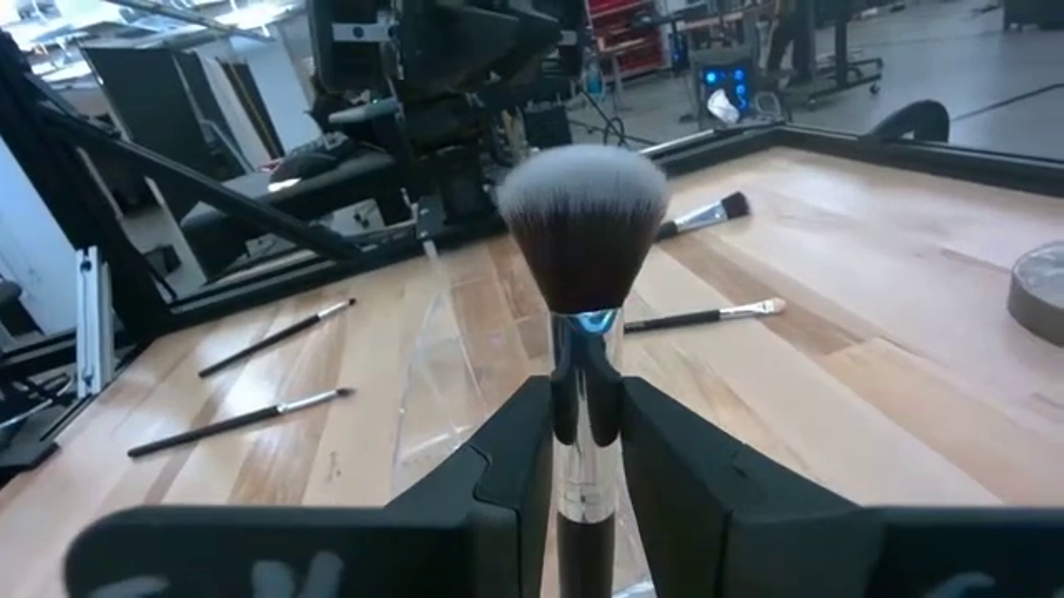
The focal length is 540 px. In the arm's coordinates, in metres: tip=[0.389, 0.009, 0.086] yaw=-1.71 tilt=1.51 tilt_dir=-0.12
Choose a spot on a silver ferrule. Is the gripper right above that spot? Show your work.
Silver ferrule: at (586, 462)
Going straight down, the gripper lands at: (585, 393)
Offset right in the image ≈ -0.002 m
Offset up in the image ≈ -0.009 m
Image right, in the arm's axes = (cos(yaw), sin(yaw)) = (cos(-1.71), sin(-1.71)) = (-0.139, -0.990)
Image up, in the arm's axes = (-sin(yaw), cos(yaw)) = (0.990, -0.139)
Move = offset right × image right + offset up × image up = -0.002 × (-0.139, -0.990) + (-0.009) × (0.990, -0.139) = (-0.009, 0.003) m
Target = tip + move = (0.389, 0.009) + (-0.009, 0.003) = (0.380, 0.012) m
Distance to move = √((-0.009)² + 0.003²) = 0.009 m
Lined up (within 0.02 m)? 0.009 < 0.02, so yes
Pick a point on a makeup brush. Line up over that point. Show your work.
Makeup brush: at (767, 308)
Going straight down, the gripper lands at: (585, 393)
Offset right in the image ≈ 0.108 m
Offset up in the image ≈ 0.196 m
Image right, in the arm's axes = (cos(yaw), sin(yaw)) = (cos(-1.71), sin(-1.71)) = (-0.139, -0.990)
Image up, in the arm's axes = (-sin(yaw), cos(yaw)) = (0.990, -0.139)
Move = offset right × image right + offset up × image up = 0.108 × (-0.139, -0.990) + 0.196 × (0.990, -0.139) = (0.179, -0.134) m
Target = tip + move = (0.389, 0.009) + (0.179, -0.134) = (0.568, -0.125) m
Distance to move = √(0.179² + (-0.134)²) = 0.224 m
Lined up already (within 0.02 m)? 0.224 ≥ 0.02, so no
